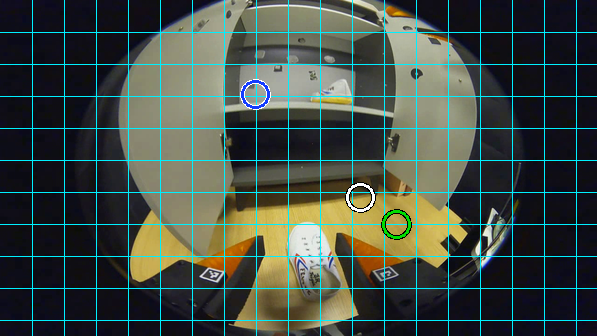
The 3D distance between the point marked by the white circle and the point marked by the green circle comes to 6.6 inches.
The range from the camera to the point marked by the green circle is 13.8 inches.
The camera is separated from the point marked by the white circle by 18.4 inches.
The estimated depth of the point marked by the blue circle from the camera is 20.7 inches.
